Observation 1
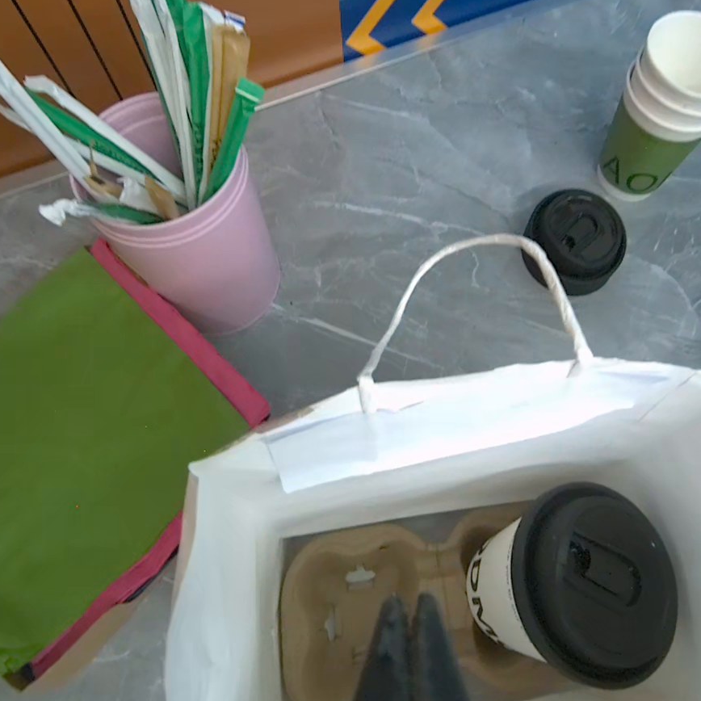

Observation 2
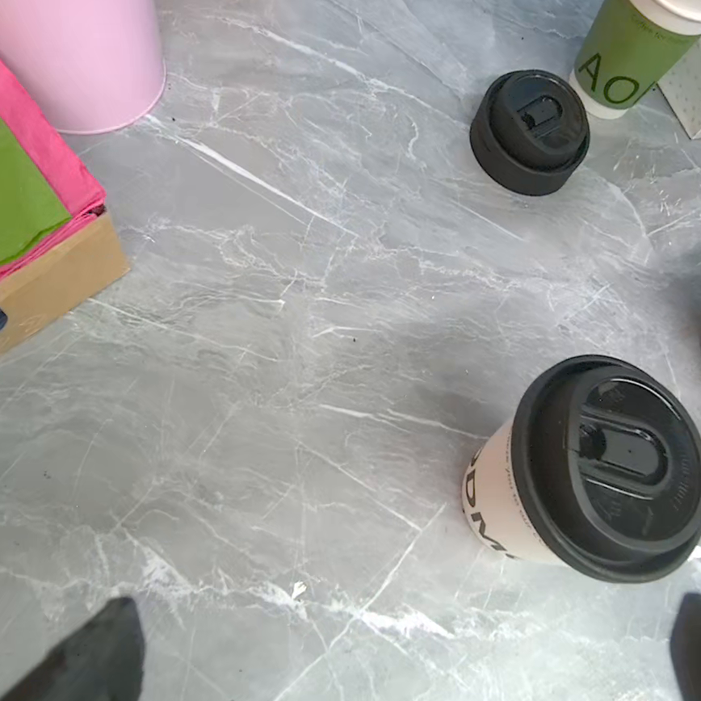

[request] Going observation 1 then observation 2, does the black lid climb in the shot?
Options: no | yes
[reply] yes
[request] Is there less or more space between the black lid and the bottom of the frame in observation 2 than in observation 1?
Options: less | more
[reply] more
